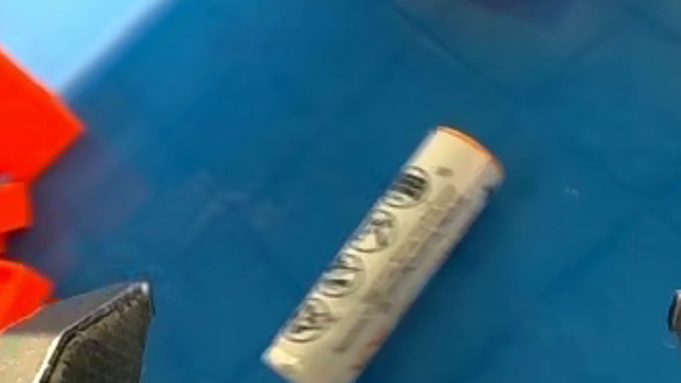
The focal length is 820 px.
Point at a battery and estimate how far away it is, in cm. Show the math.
Location: (435, 197)
Edge pixels: (351, 238), (419, 289)
Size in the image = √((419 − 351)² + (289 − 238)²) = 85 px
True size ≈ 1.4 cm
Distance = focal length × true size ÷ size in the image = 820 × 1.4 ÷ 85 = 13.5 cm
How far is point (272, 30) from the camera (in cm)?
17.0
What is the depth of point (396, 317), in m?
0.137
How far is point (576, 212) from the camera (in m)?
0.132
